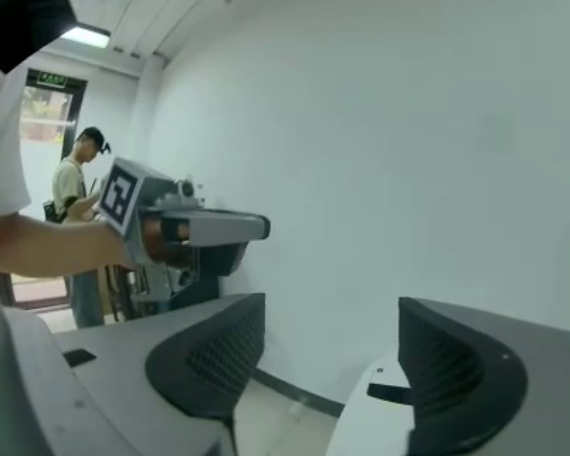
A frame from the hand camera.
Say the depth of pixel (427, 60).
About 50.7cm.
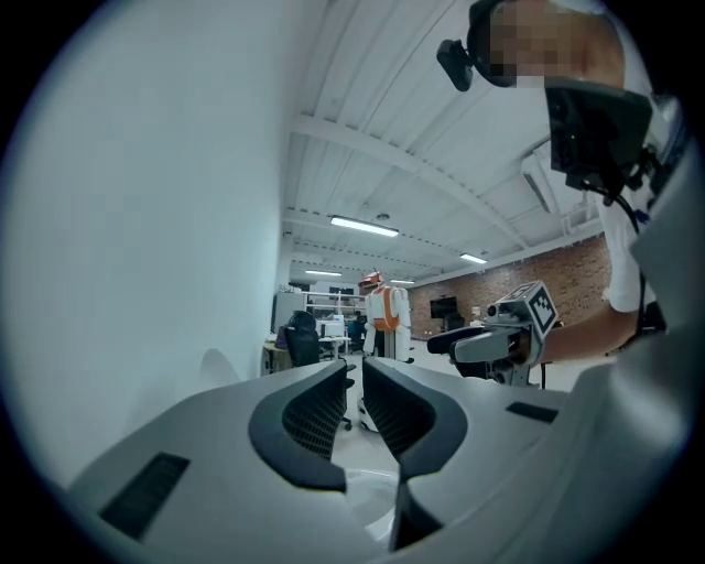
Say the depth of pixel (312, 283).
About 501.5cm.
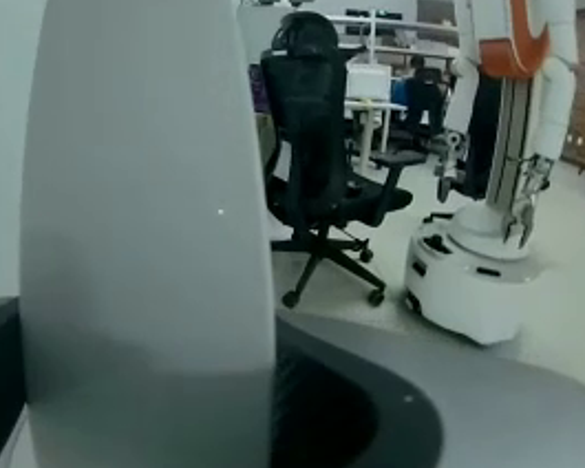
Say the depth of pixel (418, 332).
About 144.2cm.
